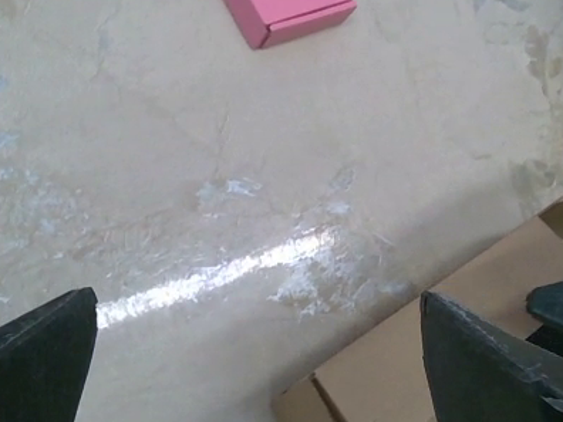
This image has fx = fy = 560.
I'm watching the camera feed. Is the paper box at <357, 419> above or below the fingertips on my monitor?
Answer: Below.
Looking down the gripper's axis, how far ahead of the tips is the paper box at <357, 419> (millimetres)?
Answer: 16 millimetres.
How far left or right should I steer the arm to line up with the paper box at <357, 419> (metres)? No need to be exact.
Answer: 0.04 metres to the right.
